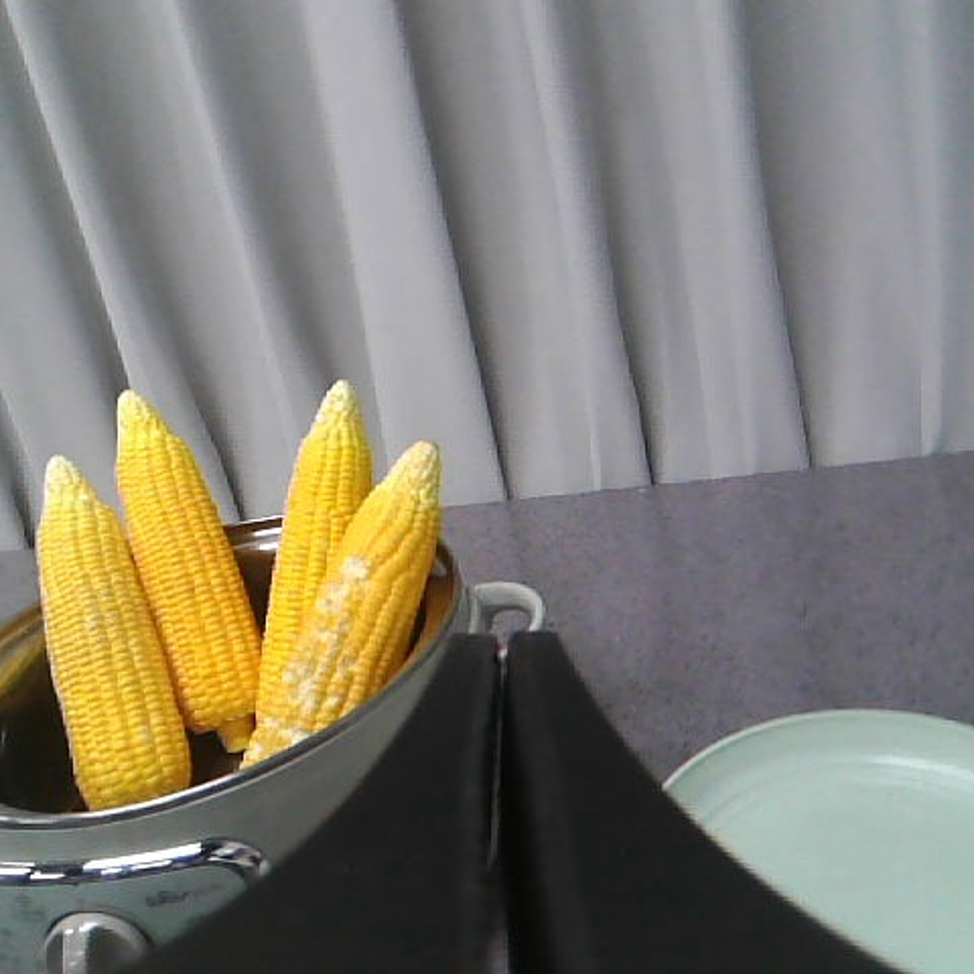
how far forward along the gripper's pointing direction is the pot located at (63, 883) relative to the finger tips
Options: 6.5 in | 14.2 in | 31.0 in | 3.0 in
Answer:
6.5 in
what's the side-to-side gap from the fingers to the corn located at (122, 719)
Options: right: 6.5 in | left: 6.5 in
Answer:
left: 6.5 in
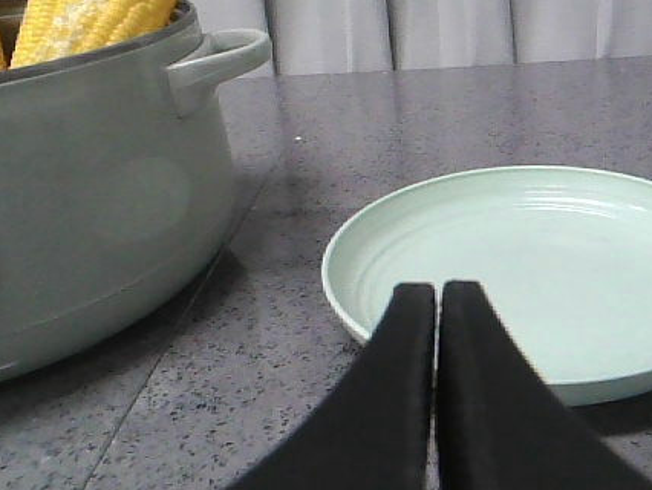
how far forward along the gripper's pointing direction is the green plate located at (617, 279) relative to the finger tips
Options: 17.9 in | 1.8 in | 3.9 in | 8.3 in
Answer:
8.3 in
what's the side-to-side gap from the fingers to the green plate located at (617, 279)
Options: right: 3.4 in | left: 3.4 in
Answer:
right: 3.4 in
